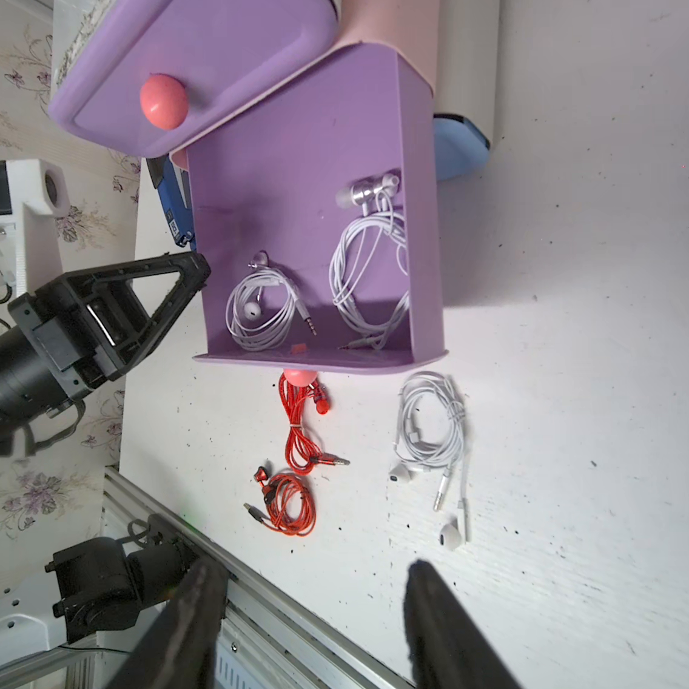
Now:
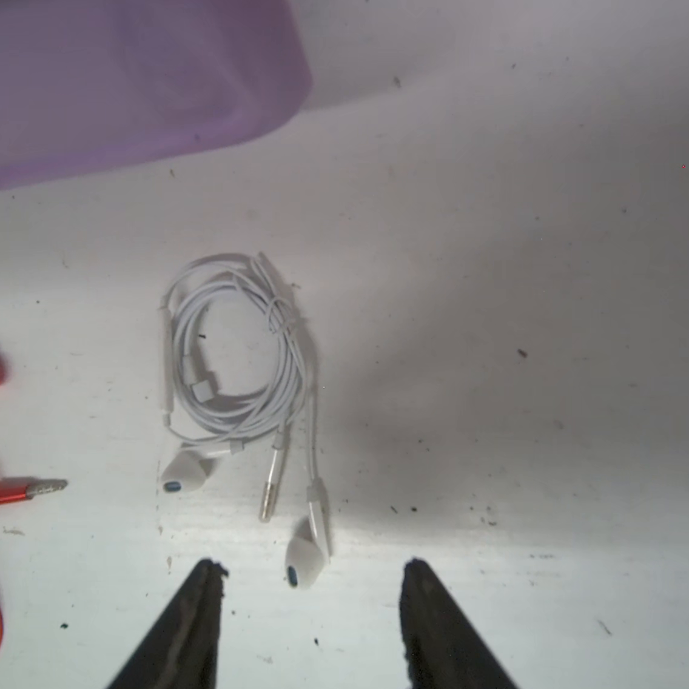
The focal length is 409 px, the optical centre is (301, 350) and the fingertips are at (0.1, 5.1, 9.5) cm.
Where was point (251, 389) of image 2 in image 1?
[436, 441]
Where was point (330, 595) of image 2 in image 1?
[464, 562]
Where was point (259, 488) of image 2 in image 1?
[434, 493]
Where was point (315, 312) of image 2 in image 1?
[475, 411]
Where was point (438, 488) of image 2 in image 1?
[532, 525]
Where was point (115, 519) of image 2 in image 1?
[367, 486]
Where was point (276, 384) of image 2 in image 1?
[448, 443]
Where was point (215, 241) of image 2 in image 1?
[428, 364]
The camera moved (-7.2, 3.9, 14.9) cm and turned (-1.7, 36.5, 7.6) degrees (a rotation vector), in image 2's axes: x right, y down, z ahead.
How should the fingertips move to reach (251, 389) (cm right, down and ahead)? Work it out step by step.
Match in image 1: (436, 441)
Lens distortion: small
With the camera's turn undone = (436, 441) rotated by (1.7, -36.5, -7.6) degrees = (177, 427)
Parallax in x = 177 - 251 = -74 px
Pixels from centre = 177 - 301 = -124 px
Depth = (focal length * move right - pixels from centre * move ahead) / parallax = (409 * (-7.2) - (-124) * 14.9) / (-74) = (-2944.8 - (-1847.6)) / (-74) = -1097.2 / (-74) = 14.8 cm
Right of the camera = (x - centre x) * depth / focal length = (251 - 301) * 14.8 / 409 = -1.8 cm
Down from the camera = (y - centre y) * depth / focal length = (389 - 350) * 14.8 / 409 = 1.4 cm
Offset = (right, down, depth) - fingertips = (-1.8, 1.4, 14.8) - (0.1, 5.1, 9.5) = (-1.9, -3.7, 5.3) cm
Between the fingers? no
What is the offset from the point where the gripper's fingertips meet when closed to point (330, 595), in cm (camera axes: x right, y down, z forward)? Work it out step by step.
Match in image 1: (464, 562)
Lens distortion: small
With the camera's turn undone = (464, 562) rotated by (1.7, -36.5, -7.6) degrees = (218, 530)
Parallax in x = 218 - 330 = -112 px
Pixels from centre = 218 - 301 = -83 px
Depth = (focal length * move right - pixels from centre * move ahead) / parallax = (409 * (-7.2) - (-83) * 14.9) / (-112) = (-2944.8 - (-1236.7)) / (-112) = -1708.1 / (-112) = 15.3 cm
Right of the camera ≈ 1.1 cm
Down from the camera ≈ 8.6 cm
Offset = (right, down, depth) - fingertips = (1.1, 8.6, 15.3) - (0.1, 5.1, 9.5) = (1.0, 3.5, 5.8) cm
Between the fingers? no
